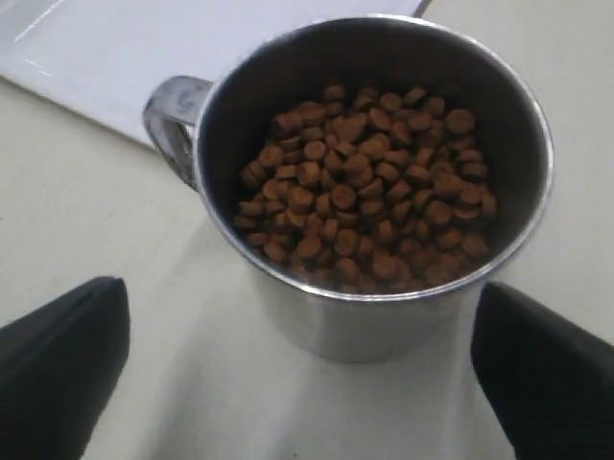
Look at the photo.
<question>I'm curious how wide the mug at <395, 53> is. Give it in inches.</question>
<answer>3.3 in or so.</answer>
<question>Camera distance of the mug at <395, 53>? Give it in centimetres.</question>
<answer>14.6 cm, roughly.</answer>
